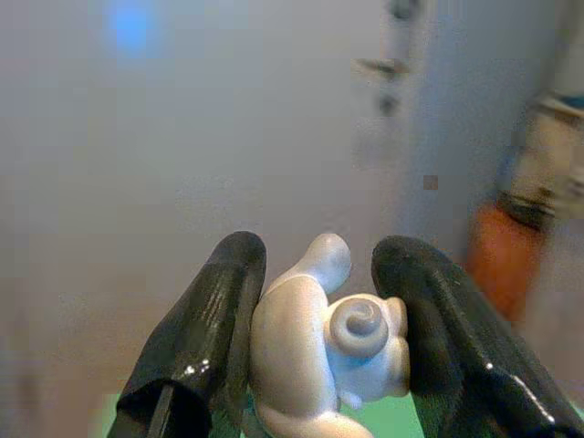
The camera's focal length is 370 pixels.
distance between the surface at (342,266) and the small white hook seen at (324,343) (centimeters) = 2.5
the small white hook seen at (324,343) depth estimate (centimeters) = 7.2
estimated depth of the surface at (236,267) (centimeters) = 7.9
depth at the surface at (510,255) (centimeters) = 95.3
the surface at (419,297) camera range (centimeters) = 7.5
